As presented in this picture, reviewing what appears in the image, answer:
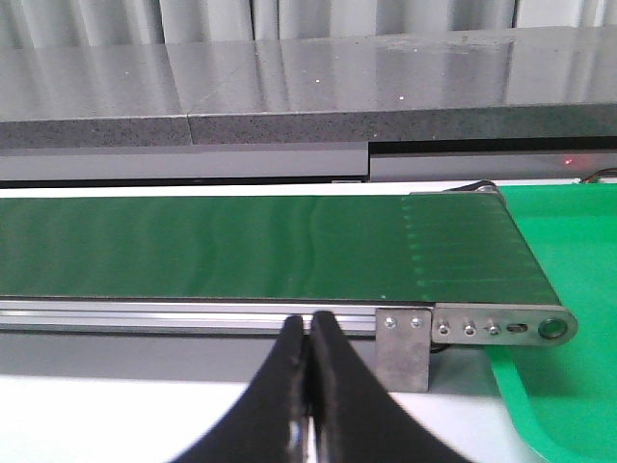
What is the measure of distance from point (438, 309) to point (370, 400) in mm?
215

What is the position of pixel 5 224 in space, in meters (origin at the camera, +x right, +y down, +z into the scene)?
(-0.265, 0.002, 0.411)

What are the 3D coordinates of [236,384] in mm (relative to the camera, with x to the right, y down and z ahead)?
(-54, 115, 335)

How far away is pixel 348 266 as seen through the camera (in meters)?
0.323

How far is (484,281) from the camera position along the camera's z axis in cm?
29.8

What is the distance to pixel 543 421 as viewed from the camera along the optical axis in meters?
0.285

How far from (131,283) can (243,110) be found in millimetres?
312

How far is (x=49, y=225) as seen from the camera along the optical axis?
15.91 inches

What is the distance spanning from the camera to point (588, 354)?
12.83 inches

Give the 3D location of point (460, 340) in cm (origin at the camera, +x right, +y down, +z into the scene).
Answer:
(8.8, 7.1, 28.4)

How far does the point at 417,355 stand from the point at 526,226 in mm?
249

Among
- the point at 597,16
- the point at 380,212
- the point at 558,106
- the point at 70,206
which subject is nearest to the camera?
the point at 380,212

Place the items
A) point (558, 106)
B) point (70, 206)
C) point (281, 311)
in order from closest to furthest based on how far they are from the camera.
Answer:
point (281, 311) < point (70, 206) < point (558, 106)

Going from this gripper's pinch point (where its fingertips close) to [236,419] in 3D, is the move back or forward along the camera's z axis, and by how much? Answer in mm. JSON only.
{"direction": "back", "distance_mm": 45}

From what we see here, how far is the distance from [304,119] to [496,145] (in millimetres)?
233

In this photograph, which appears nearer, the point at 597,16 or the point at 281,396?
the point at 281,396

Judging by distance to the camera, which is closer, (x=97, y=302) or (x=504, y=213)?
(x=97, y=302)

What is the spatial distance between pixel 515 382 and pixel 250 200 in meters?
0.252

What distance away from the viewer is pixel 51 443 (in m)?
0.301

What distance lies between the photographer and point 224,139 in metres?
0.579

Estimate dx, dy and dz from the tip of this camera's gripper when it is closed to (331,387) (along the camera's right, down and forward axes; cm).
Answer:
(0.3, -0.3, -3.6)

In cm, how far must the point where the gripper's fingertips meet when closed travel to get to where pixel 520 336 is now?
20.4

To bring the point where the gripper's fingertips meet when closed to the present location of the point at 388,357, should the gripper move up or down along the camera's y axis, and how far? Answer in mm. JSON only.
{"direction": "down", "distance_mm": 54}

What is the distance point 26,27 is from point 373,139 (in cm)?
93.5

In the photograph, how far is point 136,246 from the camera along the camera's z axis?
36.5 cm

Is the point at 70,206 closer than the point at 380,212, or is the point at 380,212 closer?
the point at 380,212

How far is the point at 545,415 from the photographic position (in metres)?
0.288
